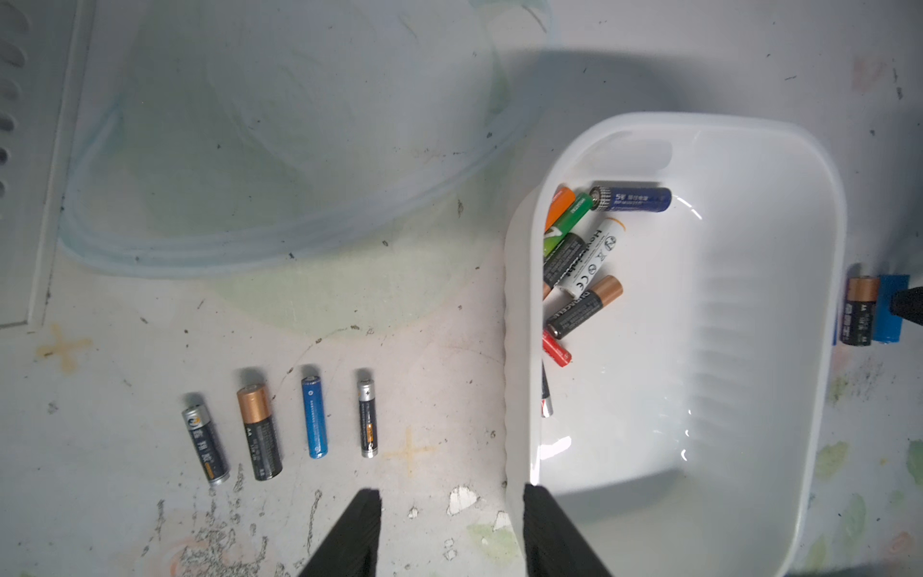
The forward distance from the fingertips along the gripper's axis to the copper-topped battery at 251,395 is 6.9 cm.
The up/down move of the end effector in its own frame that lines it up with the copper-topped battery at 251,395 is 3.0 cm down.
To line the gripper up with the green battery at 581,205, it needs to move 7.4 cm right.
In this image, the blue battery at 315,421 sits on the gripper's left.
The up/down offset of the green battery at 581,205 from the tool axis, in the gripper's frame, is 5.0 cm up.
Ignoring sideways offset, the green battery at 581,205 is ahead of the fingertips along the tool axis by 12.7 cm.
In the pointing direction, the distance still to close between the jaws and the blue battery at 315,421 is 7.1 cm.
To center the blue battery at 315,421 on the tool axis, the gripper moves 7.7 cm left and 4.9 cm down.
